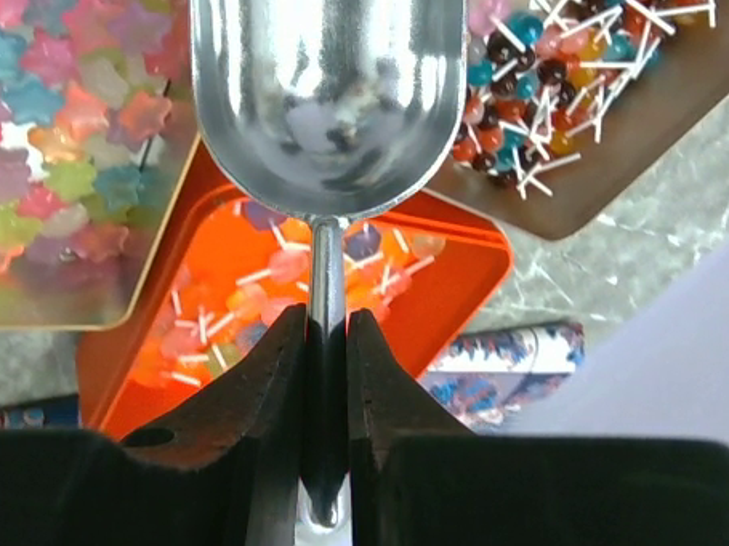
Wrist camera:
* **the spot at pixel (428, 138) vs the spot at pixel (244, 224) nearer:** The spot at pixel (428, 138)
* **the spot at pixel (244, 224)–the spot at pixel (292, 365) distance:** 0.221 m
* **3D dist the spot at pixel (294, 212) to the spot at pixel (428, 138):** 0.030 m
